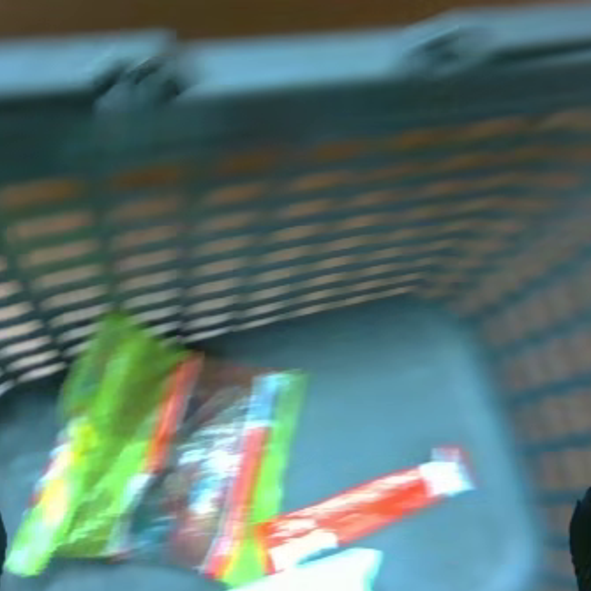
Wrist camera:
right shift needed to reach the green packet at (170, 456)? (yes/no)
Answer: No.
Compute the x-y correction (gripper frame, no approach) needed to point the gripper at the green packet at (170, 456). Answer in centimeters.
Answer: 7.6 cm left, 16.6 cm down.
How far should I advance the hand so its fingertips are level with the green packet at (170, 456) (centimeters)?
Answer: 21.8 cm.
